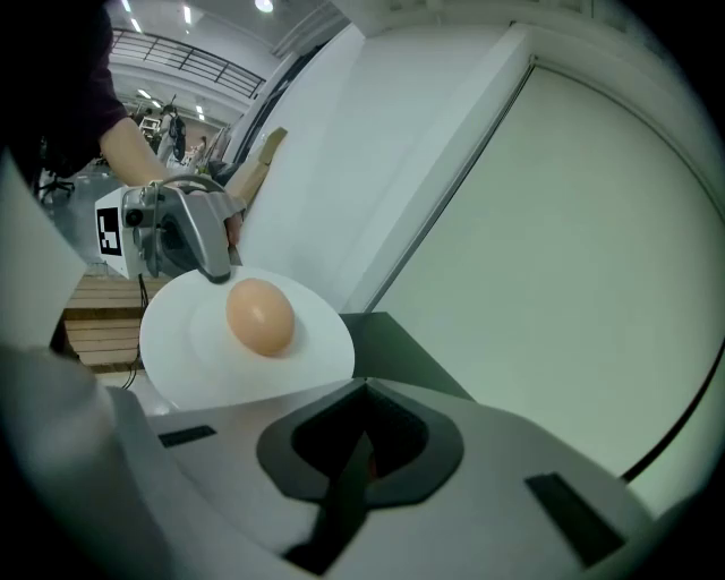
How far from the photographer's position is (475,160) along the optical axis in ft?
1.682

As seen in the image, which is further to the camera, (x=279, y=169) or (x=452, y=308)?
(x=279, y=169)

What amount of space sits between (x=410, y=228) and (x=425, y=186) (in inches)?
6.05

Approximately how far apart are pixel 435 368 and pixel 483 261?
0.456 m

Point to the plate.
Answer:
(199, 356)

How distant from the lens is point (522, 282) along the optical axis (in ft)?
1.471

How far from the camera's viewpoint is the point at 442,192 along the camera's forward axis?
56.1cm

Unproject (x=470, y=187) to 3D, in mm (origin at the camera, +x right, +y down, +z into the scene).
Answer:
(395, -399, 533)

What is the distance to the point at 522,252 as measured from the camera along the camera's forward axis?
0.451 meters

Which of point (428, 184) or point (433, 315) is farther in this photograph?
point (433, 315)

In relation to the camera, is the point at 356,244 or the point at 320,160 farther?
the point at 320,160

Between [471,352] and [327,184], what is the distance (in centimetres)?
90.4

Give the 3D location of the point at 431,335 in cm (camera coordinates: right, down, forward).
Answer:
(23.3, 15.9, 59.1)

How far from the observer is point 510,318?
460 mm

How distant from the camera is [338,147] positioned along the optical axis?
0.684m

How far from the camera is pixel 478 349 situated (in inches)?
19.56

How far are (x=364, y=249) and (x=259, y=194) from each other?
1.252m

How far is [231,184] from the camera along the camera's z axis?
4.243 feet
